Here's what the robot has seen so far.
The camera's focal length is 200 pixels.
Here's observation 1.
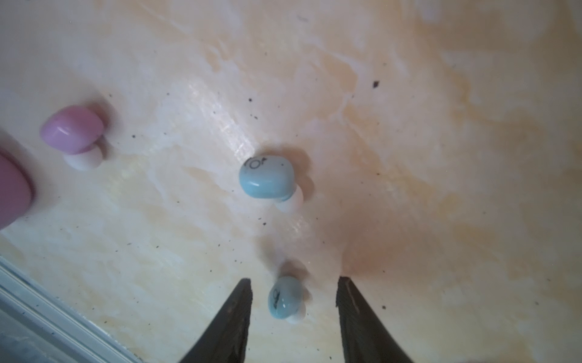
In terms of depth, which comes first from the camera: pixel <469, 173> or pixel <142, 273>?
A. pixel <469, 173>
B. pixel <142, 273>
A.
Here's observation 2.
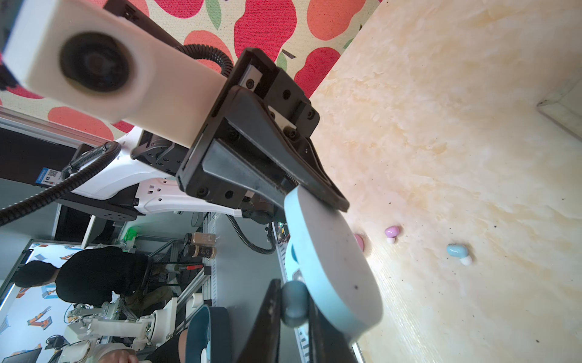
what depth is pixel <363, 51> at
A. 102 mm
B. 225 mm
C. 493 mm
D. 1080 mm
C.
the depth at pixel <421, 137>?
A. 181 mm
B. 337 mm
B.
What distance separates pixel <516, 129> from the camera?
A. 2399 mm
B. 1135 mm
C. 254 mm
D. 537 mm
C.
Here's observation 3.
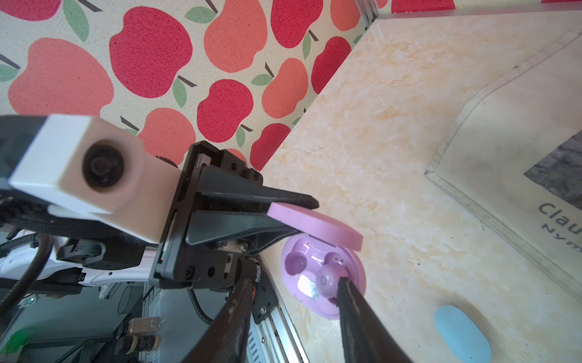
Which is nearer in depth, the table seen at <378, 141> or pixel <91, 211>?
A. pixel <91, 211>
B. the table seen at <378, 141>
A.
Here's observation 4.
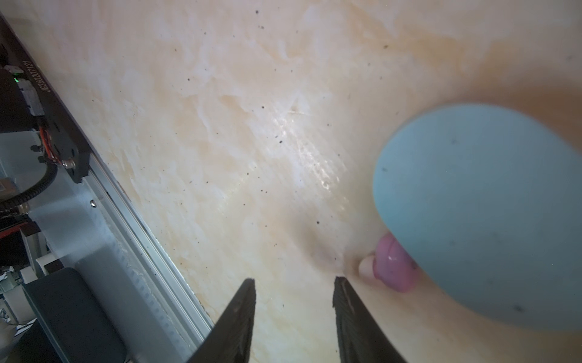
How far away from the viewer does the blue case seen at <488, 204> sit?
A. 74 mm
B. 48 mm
B.
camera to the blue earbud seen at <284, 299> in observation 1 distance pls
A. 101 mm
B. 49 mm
A.
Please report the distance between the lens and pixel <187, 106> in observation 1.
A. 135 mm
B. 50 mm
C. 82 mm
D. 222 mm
C.
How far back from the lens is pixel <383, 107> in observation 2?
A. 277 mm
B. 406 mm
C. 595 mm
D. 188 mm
B.
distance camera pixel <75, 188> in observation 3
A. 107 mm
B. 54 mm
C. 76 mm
C.
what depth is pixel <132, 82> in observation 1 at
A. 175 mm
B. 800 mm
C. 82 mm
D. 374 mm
C.
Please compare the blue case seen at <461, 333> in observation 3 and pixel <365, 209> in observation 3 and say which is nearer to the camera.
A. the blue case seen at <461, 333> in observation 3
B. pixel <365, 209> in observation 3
A.
